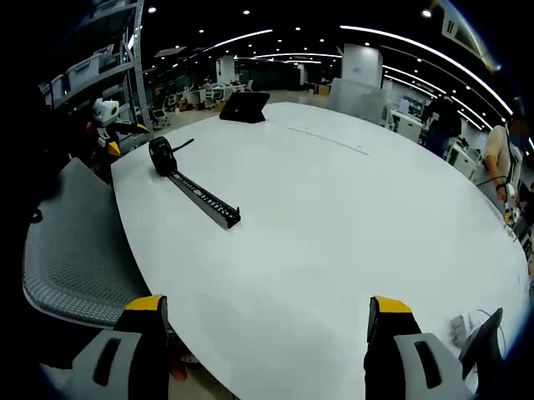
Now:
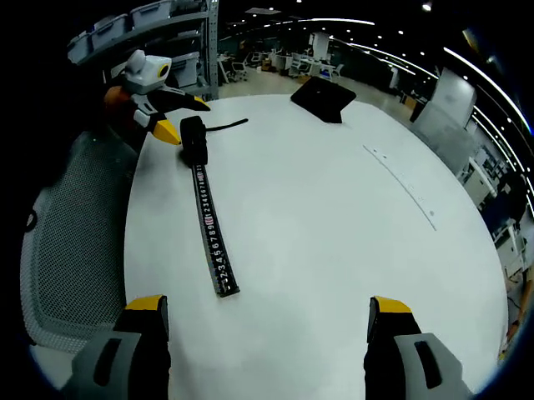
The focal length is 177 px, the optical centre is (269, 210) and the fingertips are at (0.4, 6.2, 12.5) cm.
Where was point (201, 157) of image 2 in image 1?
[171, 166]
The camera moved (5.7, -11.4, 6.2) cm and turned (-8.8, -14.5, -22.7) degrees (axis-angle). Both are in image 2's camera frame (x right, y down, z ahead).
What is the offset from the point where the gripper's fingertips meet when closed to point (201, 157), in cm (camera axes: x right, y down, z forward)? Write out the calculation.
In image 1: (171, 166)
Lens distortion: too large to triangulate
Depth by eye ≈ 30.0 cm
Right of the camera ≈ -12.5 cm
Down from the camera ≈ -9.8 cm
From the fingertips = (right, down, depth) − fingertips = (-12.5, -9.8, 30.0) − (0.4, 6.2, 12.5) = (-12.9, -16.0, 17.5) cm
Between the fingers? no
